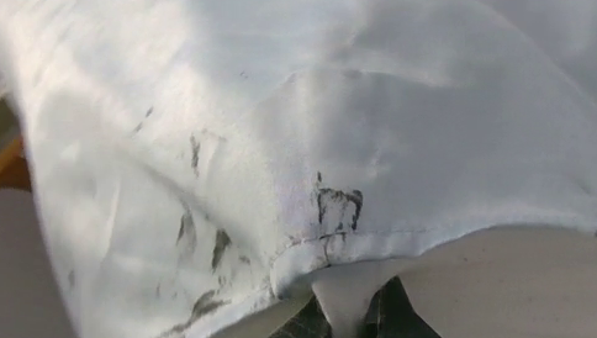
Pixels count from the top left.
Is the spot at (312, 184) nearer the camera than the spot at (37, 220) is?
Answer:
Yes
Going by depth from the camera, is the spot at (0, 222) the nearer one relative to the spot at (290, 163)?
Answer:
No
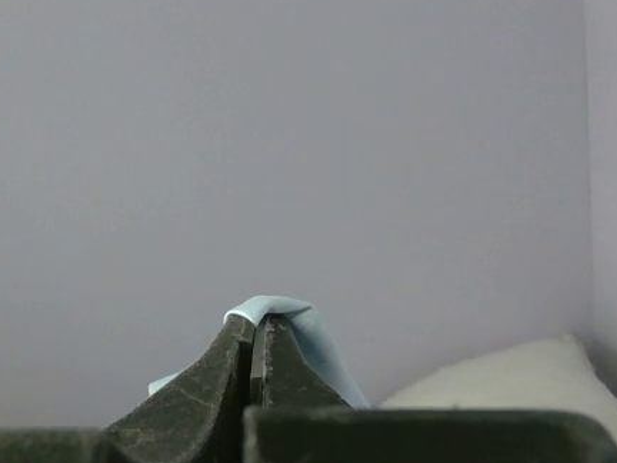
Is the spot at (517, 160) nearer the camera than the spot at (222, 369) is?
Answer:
No
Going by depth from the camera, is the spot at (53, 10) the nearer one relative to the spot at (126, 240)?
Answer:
Yes
